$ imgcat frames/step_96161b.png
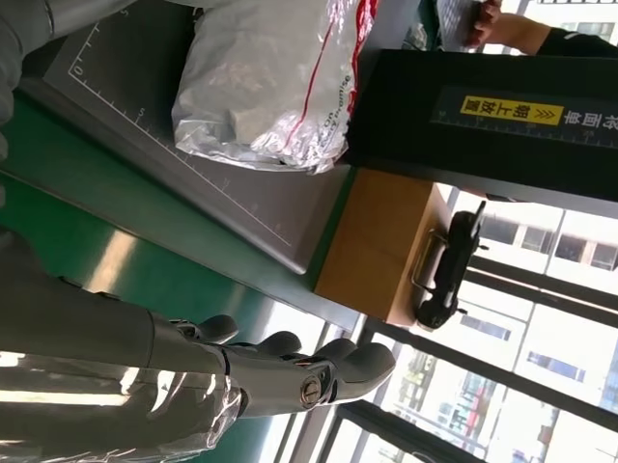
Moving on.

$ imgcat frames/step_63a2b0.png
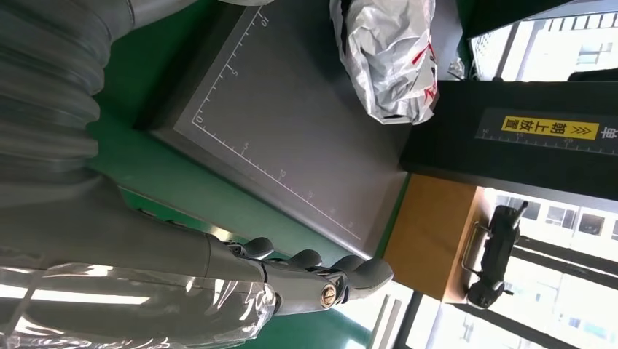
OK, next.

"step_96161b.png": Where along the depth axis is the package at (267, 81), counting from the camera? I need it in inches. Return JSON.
{"estimate_in": 9.6}
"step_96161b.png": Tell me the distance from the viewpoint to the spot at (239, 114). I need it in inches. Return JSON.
{"estimate_in": 9.5}
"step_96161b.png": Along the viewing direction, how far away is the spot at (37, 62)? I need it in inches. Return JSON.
{"estimate_in": 7.8}
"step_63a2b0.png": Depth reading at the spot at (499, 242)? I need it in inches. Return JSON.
{"estimate_in": 20.5}
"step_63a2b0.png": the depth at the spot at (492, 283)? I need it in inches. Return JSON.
{"estimate_in": 20.2}
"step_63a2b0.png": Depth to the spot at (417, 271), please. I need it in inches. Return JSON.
{"estimate_in": 20.3}
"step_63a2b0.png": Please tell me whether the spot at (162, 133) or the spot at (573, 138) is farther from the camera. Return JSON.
{"estimate": "spot at (573, 138)"}
